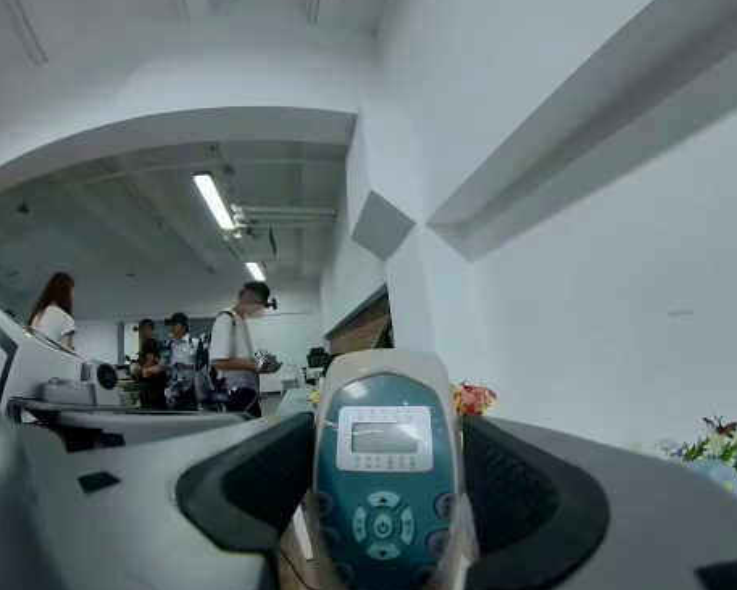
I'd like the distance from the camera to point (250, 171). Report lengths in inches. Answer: Approximately 100.1 in.
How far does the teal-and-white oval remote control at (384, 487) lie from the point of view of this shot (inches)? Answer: It's 2.8 in away.
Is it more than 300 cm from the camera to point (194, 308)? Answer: Yes.
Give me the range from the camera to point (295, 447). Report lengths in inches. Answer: Point (295, 447) sits about 3.1 in away.
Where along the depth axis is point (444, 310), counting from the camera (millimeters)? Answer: Maybe 766 mm.
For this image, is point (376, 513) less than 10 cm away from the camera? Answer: Yes.
